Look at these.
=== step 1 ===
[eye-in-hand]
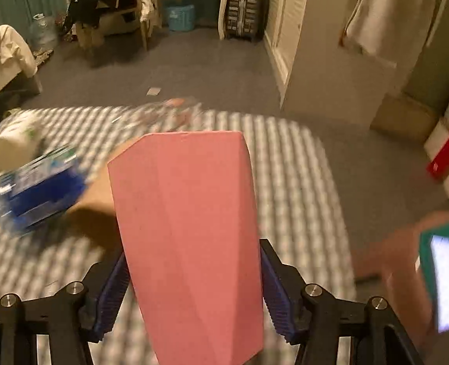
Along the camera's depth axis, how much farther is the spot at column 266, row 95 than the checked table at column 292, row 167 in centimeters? 108.4 cm
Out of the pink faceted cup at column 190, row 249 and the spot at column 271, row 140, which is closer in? the pink faceted cup at column 190, row 249
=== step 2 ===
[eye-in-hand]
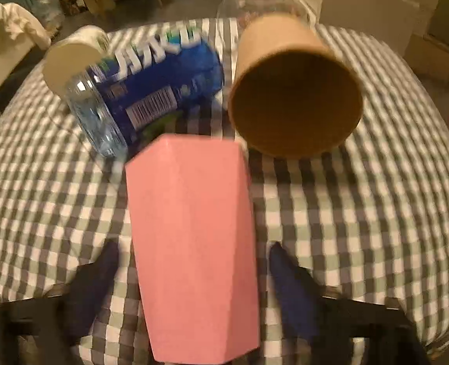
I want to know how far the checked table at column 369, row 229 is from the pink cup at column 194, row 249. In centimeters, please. 12.8 cm
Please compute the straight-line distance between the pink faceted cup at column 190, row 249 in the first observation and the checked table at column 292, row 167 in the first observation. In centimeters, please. 25.0 cm
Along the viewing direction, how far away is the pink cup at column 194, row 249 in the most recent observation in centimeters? 8.7 cm
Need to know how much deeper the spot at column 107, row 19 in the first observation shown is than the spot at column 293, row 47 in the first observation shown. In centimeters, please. 56.3 cm
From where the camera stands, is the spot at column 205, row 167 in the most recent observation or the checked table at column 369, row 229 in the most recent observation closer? the spot at column 205, row 167 in the most recent observation
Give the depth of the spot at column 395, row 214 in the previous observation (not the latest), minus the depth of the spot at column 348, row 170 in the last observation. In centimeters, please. 77.6 cm
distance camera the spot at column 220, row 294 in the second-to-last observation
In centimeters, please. 8.0 cm
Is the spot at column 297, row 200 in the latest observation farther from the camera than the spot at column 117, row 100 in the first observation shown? nope
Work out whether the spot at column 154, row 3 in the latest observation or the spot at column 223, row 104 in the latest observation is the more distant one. the spot at column 154, row 3 in the latest observation
